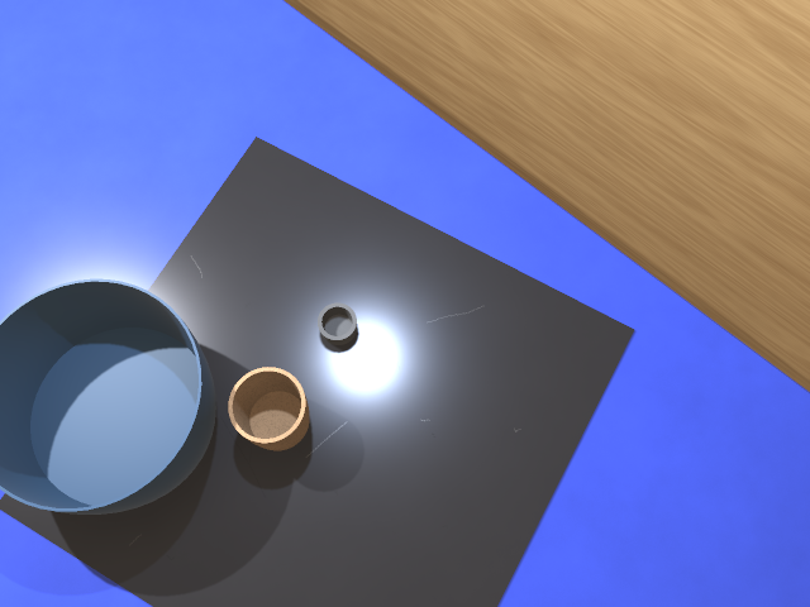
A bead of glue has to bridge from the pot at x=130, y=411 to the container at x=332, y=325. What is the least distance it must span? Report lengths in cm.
about 8.6 cm
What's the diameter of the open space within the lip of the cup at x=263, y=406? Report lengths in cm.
about 4.8 cm
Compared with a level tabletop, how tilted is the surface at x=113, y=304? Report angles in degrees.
about 84 degrees
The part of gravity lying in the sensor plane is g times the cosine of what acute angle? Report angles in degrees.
about 71 degrees
